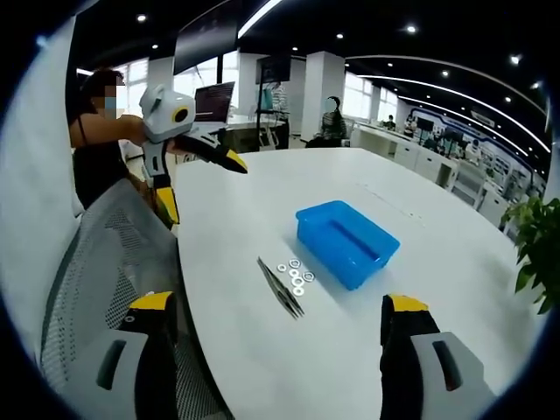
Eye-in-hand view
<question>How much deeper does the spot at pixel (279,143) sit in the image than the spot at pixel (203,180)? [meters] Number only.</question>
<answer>2.01</answer>
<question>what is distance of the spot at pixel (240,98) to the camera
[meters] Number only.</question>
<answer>3.72</answer>
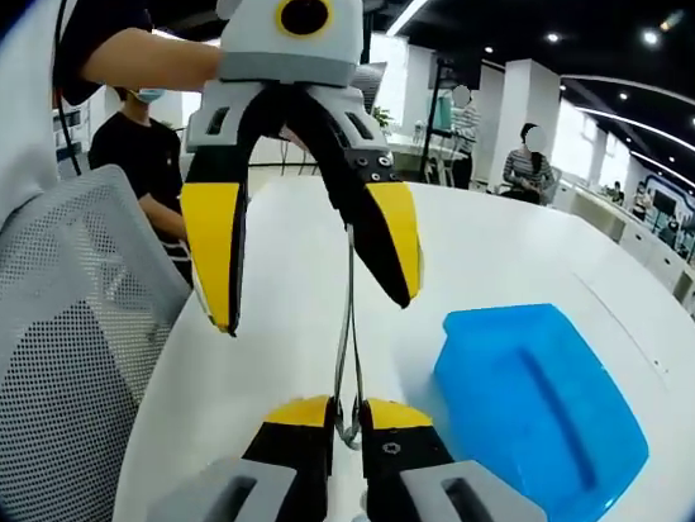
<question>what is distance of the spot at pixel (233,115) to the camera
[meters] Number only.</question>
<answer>0.10</answer>
